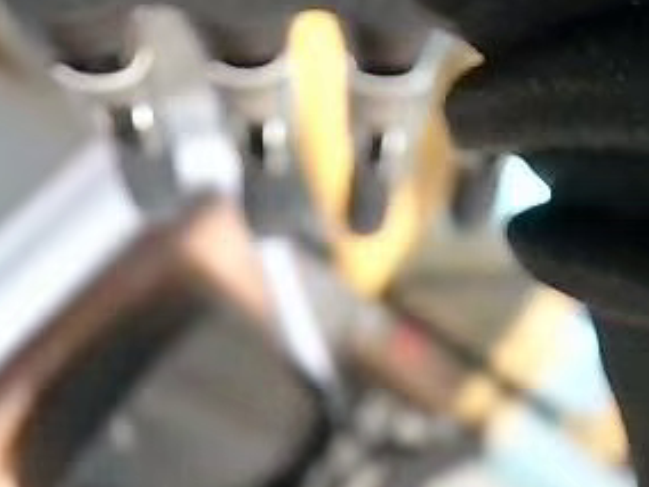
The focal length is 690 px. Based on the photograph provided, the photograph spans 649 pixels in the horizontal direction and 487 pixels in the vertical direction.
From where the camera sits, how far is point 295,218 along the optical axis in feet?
0.516

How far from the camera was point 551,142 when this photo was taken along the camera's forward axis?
69 mm

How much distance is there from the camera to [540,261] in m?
0.076

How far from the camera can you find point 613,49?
0.061m

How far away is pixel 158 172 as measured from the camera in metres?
0.141

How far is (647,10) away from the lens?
6.1 cm

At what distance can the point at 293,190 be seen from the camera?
150 millimetres

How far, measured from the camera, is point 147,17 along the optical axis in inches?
4.39
